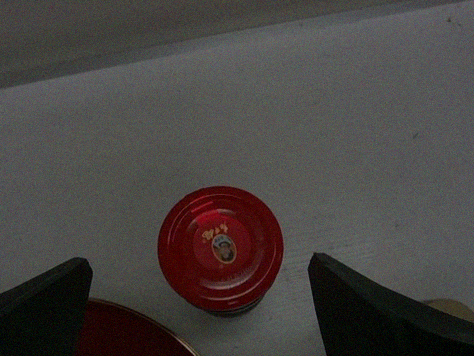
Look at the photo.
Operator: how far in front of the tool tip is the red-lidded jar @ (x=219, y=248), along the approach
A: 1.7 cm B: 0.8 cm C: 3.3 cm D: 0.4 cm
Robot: C
